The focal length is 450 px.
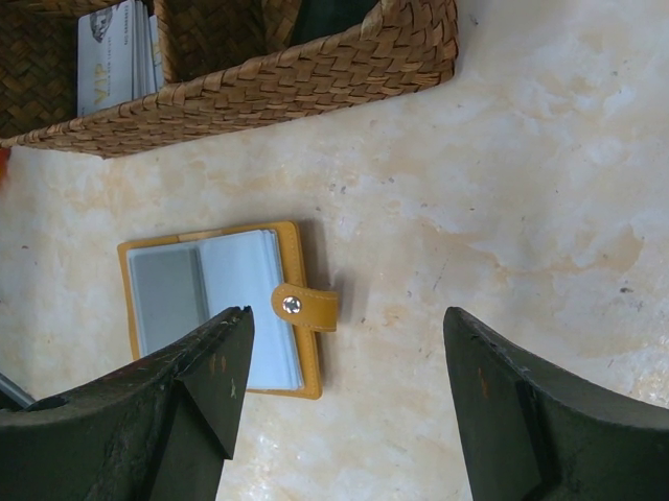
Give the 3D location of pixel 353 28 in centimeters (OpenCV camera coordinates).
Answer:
(0.7, -7.7, 15.6)

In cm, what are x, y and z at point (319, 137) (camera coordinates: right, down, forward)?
(-0.8, -6.3, 25.4)

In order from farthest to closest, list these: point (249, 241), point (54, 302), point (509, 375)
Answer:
point (54, 302) → point (249, 241) → point (509, 375)

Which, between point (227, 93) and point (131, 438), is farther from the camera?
point (227, 93)

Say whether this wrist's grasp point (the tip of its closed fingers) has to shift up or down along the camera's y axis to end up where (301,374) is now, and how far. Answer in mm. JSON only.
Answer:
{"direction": "down", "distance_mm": 49}

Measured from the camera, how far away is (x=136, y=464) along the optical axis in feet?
0.238

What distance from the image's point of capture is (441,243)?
22.8cm

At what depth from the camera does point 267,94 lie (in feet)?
0.695

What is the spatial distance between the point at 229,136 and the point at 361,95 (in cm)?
9.7

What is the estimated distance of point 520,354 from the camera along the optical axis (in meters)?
0.100

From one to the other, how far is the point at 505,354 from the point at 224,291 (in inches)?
8.20

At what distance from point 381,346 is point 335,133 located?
120mm

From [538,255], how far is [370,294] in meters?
0.090

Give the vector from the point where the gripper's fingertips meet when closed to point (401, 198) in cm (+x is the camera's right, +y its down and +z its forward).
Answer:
(3.2, -4.9, 8.7)

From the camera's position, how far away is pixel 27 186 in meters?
0.383

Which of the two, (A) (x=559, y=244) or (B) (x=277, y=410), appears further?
(B) (x=277, y=410)

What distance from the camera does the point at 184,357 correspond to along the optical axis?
0.324ft

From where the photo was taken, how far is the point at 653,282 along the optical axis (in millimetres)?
186

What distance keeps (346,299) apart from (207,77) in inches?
5.24

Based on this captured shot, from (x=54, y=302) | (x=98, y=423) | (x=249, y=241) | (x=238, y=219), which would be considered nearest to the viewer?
(x=98, y=423)

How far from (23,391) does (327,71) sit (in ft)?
1.370

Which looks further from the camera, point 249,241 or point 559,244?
point 249,241

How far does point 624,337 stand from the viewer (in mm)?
194

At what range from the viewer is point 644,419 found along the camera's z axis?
0.061 meters

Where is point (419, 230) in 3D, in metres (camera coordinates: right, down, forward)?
(0.044, -0.011, 0.233)

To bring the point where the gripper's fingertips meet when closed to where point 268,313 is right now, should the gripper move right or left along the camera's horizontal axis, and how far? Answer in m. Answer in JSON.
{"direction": "left", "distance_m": 0.041}

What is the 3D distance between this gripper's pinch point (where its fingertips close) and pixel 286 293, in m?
0.090
